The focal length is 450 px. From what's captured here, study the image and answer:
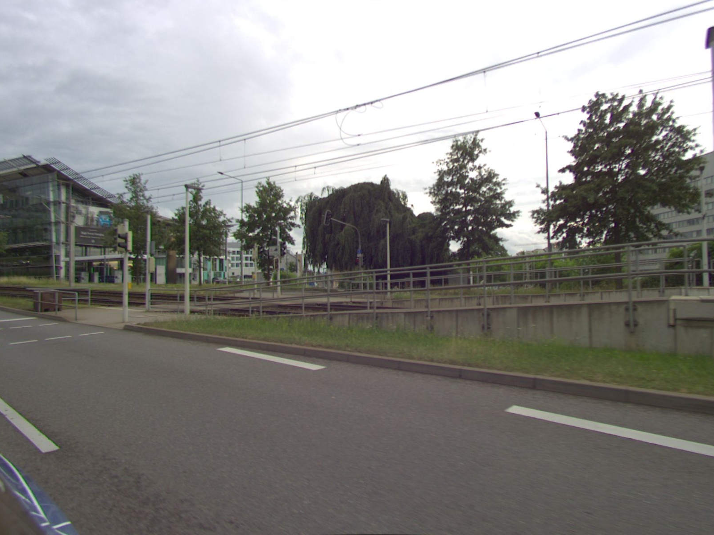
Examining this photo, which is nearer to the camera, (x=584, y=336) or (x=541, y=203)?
(x=584, y=336)

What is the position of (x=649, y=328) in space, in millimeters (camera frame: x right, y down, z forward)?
(4499, 908, 6648)

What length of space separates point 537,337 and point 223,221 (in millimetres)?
44994

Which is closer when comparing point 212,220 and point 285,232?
point 285,232

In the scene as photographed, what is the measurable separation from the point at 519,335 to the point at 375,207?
107 ft

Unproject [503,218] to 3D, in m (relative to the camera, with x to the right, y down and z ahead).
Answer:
(10.29, -3.35, 30.68)

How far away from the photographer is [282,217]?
4355 cm

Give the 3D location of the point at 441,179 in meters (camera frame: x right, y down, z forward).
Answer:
(6.10, -6.16, 31.67)

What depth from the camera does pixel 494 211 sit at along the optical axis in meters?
29.9

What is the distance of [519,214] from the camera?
3093cm

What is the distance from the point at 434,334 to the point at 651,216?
25488 mm

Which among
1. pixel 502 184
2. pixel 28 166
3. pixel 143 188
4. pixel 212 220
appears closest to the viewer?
pixel 502 184

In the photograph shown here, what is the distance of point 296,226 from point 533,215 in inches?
897

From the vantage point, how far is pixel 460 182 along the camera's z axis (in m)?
31.0

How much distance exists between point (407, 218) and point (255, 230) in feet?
55.2

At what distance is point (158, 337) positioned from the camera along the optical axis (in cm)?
1070

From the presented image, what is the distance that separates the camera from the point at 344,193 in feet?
137

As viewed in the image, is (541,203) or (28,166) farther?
(28,166)

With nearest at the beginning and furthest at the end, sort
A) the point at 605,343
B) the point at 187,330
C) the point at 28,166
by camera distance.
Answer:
the point at 605,343, the point at 187,330, the point at 28,166

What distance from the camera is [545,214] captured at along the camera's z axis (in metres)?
29.2

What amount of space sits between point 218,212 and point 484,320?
156 ft

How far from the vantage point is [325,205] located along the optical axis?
41913 millimetres

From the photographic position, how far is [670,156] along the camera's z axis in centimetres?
2607
